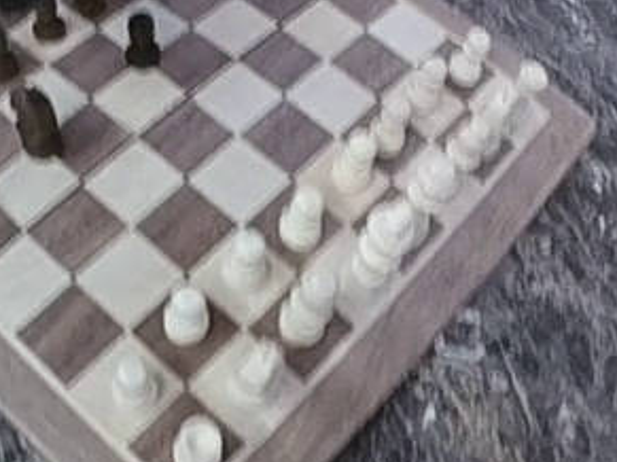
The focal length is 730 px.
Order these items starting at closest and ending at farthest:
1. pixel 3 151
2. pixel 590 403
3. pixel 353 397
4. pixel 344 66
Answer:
1. pixel 353 397
2. pixel 3 151
3. pixel 590 403
4. pixel 344 66

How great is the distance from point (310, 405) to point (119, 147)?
0.130 m

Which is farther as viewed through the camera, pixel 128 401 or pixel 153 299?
pixel 153 299

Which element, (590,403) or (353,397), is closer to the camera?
(353,397)

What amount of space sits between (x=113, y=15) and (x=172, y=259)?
0.130 m

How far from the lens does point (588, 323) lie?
0.324 meters

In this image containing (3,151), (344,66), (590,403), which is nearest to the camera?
(3,151)

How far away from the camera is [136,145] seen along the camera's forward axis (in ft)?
0.961

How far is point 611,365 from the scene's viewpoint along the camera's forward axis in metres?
0.317

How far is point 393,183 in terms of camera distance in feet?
1.006

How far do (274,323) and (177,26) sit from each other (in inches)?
5.91

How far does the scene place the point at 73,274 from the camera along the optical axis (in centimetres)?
26.2

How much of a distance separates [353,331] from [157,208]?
0.293 ft

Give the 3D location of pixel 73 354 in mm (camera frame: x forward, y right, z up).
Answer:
(248, -84, -44)

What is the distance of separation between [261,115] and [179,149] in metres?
0.040

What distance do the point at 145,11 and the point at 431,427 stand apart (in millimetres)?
225

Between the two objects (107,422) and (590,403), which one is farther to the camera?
(590,403)

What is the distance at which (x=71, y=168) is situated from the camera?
0.927 feet

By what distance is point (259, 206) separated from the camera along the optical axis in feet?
0.949

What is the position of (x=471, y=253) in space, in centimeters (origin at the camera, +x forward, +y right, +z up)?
(29.9, 6.8, -0.8)

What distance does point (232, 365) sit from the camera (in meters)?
0.258

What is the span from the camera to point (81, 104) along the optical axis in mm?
298

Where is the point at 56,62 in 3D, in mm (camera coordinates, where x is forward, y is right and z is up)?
(307, -110, 78)
